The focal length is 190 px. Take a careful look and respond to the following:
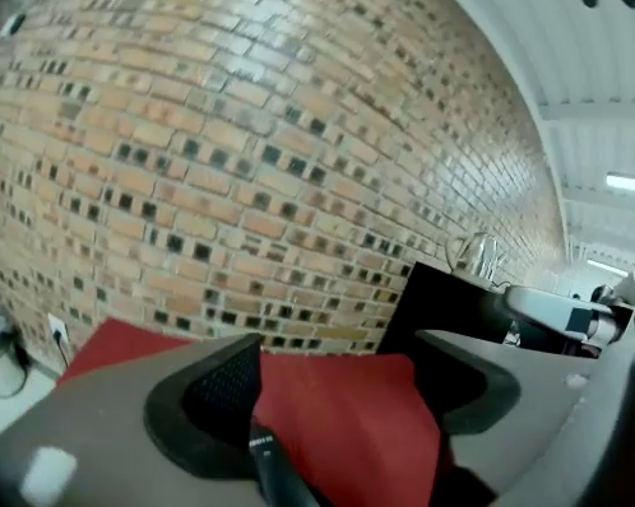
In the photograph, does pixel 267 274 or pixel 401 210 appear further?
pixel 401 210

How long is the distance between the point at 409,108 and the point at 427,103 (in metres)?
0.10

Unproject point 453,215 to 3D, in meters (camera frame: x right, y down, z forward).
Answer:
(0.590, -0.163, 0.711)

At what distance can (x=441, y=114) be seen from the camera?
1.804ft

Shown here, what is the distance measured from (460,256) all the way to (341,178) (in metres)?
0.50

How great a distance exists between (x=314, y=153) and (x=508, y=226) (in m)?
1.34

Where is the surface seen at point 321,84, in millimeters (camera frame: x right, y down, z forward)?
(1, -470, 429)

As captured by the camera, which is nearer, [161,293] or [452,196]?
[161,293]

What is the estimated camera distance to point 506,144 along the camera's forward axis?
71.8 cm

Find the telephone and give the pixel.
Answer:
[291,496]

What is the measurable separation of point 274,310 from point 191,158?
482 millimetres

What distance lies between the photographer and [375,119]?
19.60 inches

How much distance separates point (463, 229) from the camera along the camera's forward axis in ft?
2.48

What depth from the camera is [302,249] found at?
561 mm

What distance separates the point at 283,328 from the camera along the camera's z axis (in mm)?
619

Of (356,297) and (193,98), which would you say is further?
(356,297)

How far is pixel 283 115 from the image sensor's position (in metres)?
0.43

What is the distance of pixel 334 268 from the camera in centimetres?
61.0
